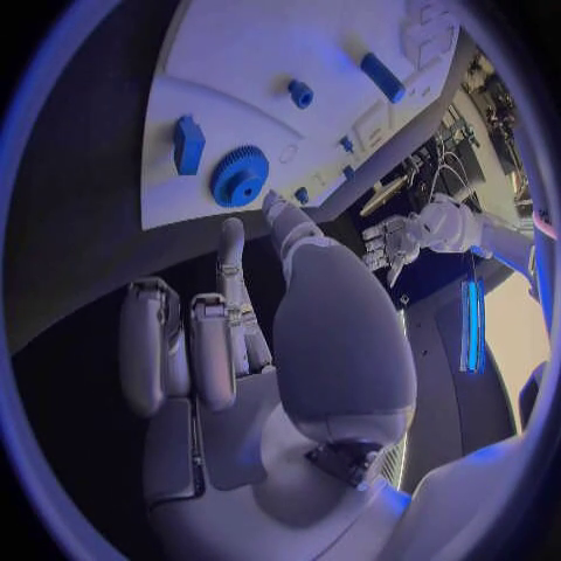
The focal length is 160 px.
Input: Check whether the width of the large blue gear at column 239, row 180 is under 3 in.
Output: yes
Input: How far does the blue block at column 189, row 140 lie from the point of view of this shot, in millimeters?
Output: 63 mm
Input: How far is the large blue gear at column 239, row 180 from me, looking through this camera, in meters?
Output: 0.127 m
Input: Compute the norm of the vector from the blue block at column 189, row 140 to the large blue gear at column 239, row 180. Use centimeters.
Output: 6.6 cm
